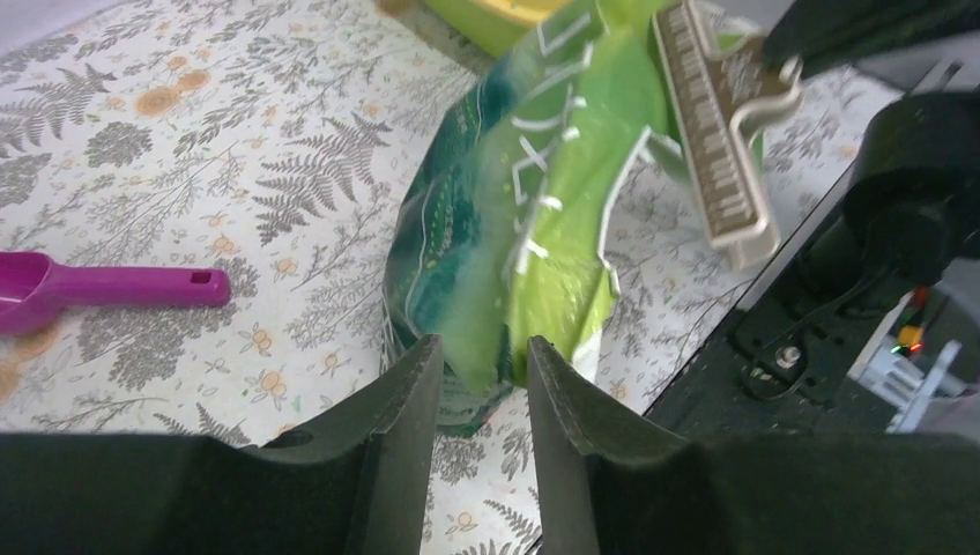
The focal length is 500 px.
Input: Is the strip of image to the left of the scoop at (x=45, y=286) narrower than the strip to its right?
Output: Yes.
Input: For someone standing in front of the camera and facing it, is the scoop at (x=45, y=286) to their right or left?
Output: Right.
